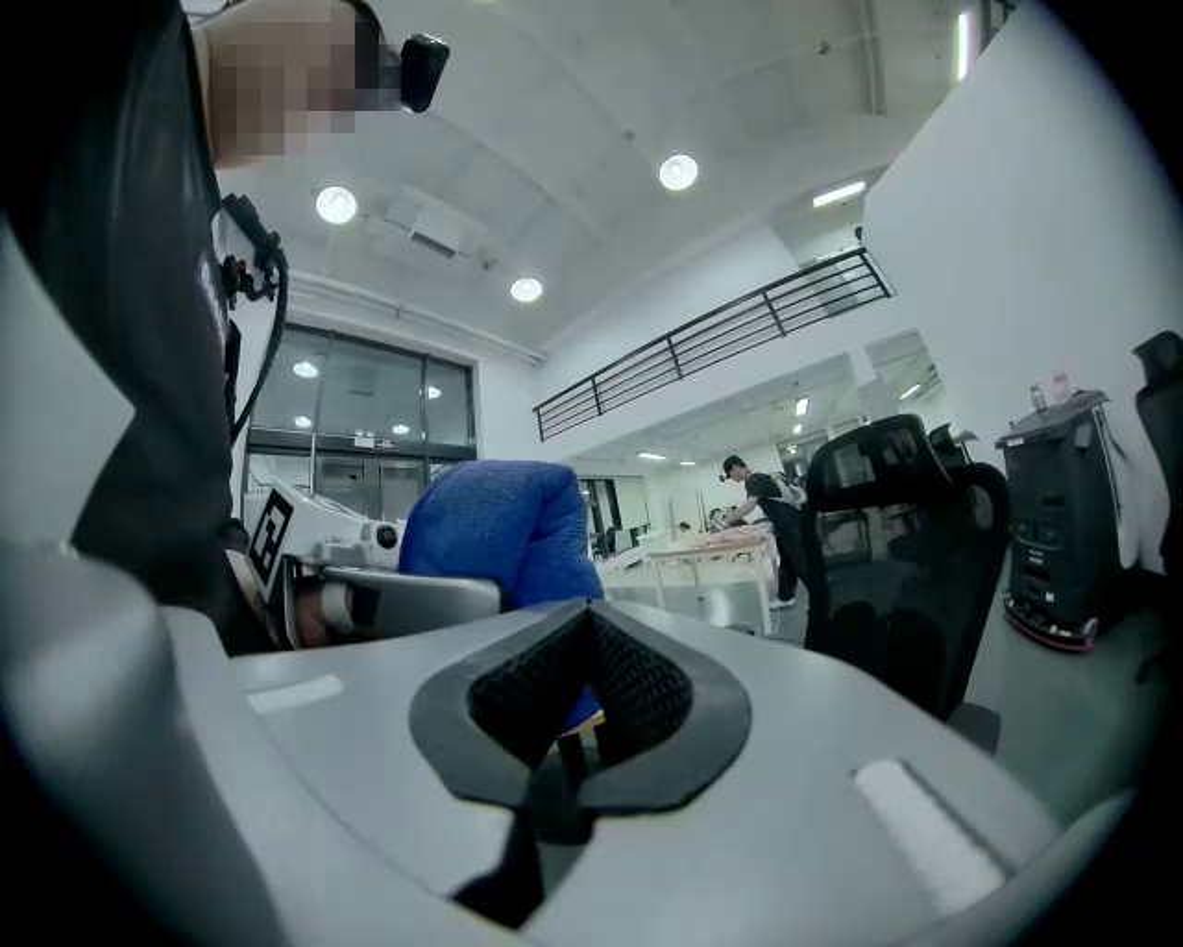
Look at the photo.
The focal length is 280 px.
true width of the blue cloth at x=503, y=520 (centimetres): 6
